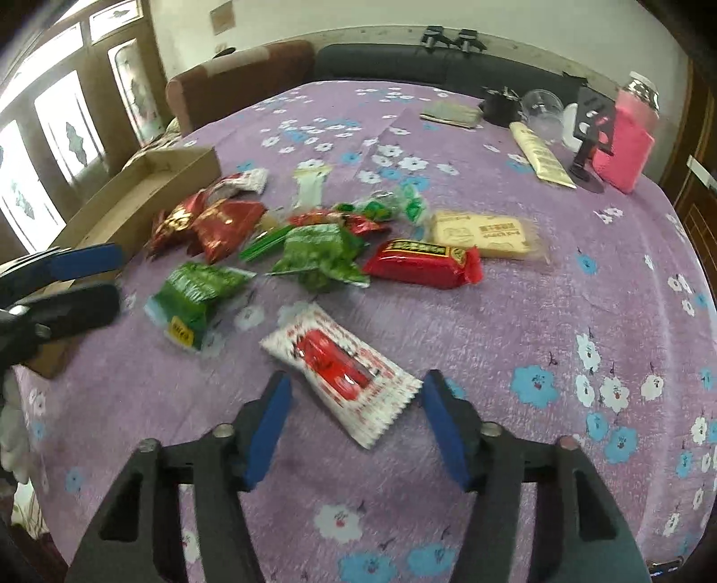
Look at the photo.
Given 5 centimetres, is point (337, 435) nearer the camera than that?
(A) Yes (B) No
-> B
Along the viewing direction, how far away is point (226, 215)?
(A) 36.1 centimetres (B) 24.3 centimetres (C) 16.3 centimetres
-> C
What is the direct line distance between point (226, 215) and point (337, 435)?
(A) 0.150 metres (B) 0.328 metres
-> A
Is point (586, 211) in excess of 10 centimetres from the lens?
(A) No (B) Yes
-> B
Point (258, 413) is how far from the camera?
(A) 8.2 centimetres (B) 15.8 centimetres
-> A
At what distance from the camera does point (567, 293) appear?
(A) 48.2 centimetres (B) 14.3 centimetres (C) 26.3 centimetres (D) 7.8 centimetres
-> B
